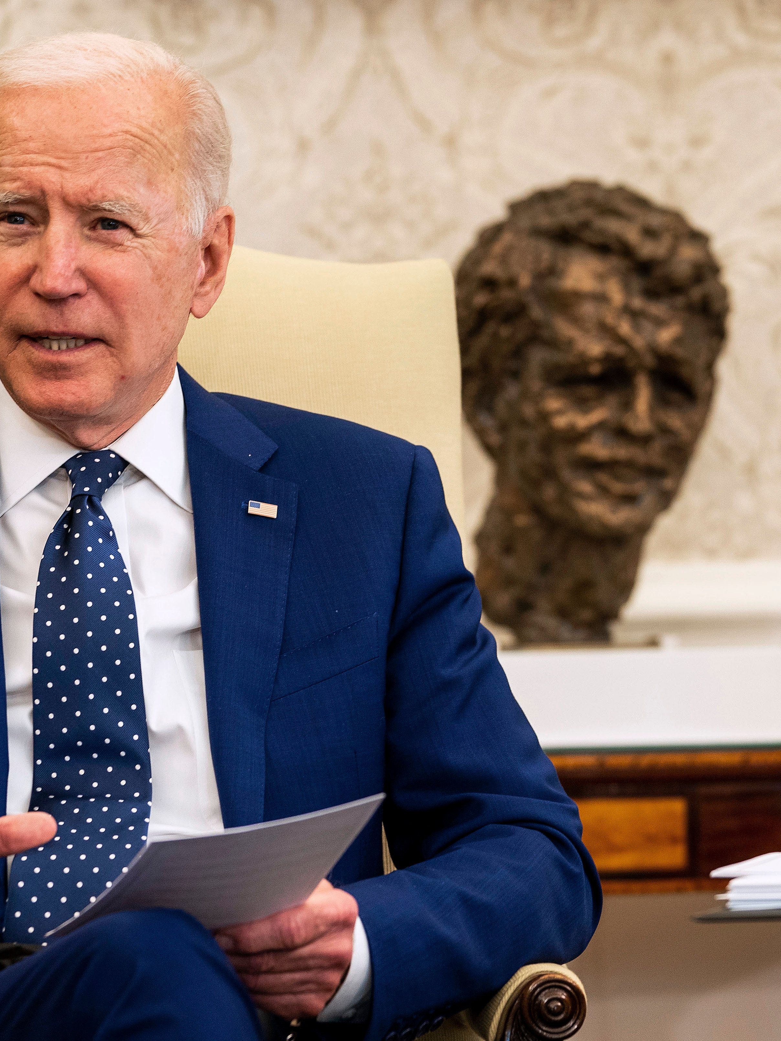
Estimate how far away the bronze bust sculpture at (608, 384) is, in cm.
355.0
